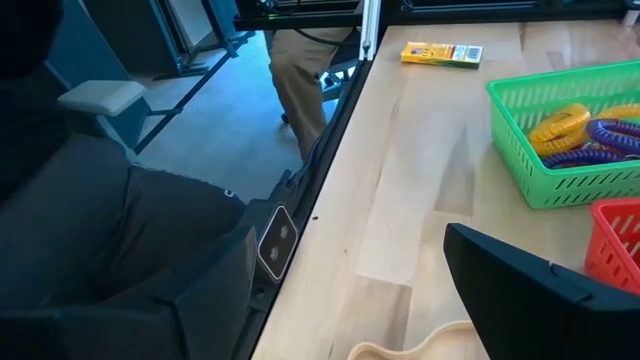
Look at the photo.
The green basket at (x=601, y=86) on the left side of the tool?
Answer:
no
The red basket at (x=612, y=261) on the left side of the tool?
Answer:
no
What's the forward offset of the red basket at (x=612, y=261) from the fingertips along the tool axis? Use a full sentence.
Answer:
The gripper's remaining advance to be level with the red basket at (x=612, y=261) is 55 mm.
How far past the fingertips, in the pointing direction, is the green basket at (x=601, y=86)? Use a full sentence.
Answer:
Along the tool axis, the green basket at (x=601, y=86) sits beyond the tool tip by 193 mm.
